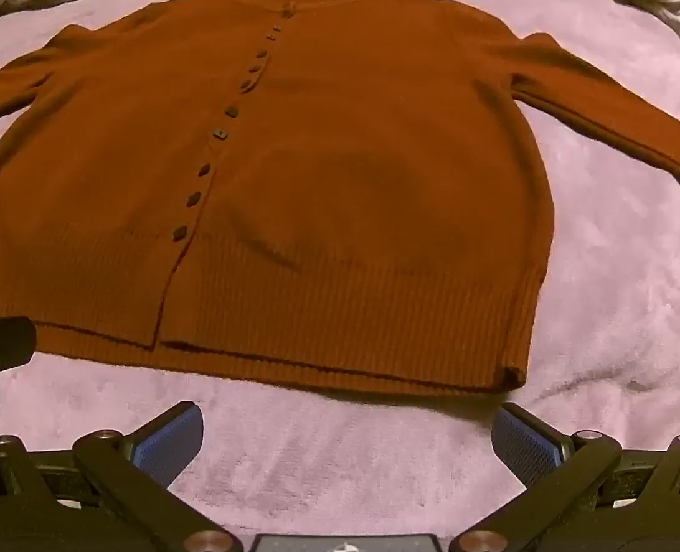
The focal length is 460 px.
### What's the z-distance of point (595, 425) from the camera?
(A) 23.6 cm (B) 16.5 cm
A

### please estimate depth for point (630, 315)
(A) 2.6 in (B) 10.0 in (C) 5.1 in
B

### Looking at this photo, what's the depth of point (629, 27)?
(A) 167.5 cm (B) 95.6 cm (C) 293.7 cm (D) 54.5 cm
D

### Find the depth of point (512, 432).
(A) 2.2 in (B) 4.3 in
B

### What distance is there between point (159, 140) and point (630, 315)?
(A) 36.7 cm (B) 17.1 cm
A

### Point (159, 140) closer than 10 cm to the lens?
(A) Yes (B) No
B

